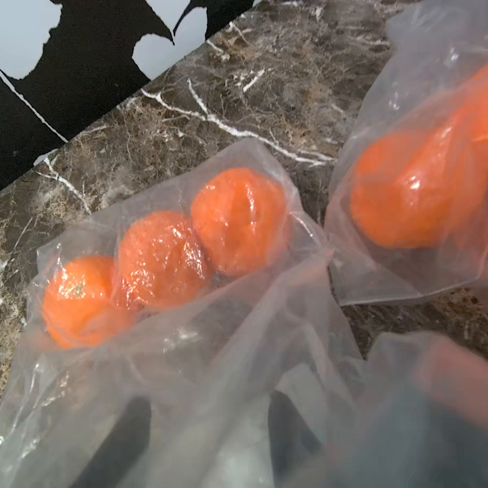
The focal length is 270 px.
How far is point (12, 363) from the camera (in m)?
0.244
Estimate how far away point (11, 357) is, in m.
0.250
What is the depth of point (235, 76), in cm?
34.3
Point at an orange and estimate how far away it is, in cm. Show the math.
Location: (240, 205)
Edge pixels: (226, 171), (259, 268)
Apparent span = sqrt((259 - 226)^2 + (268 - 171)^2) = 102 px
Real span ≈ 6.3 cm
Depth = focal length * real span / apparent span = 270 * 6.3 / 102 = 16.7 cm
